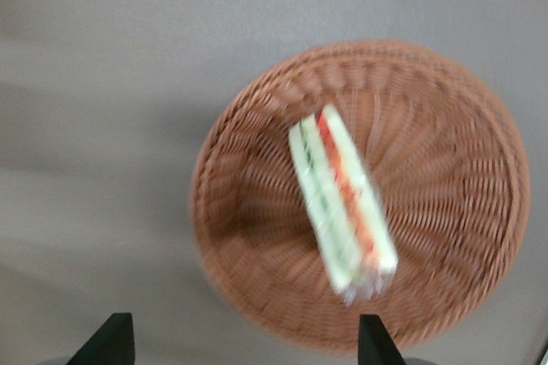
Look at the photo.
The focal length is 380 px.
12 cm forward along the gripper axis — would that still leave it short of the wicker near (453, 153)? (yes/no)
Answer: Yes.
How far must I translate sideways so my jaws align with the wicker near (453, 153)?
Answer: Right 17.7 cm.
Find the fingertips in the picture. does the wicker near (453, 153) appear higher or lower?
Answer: Higher.
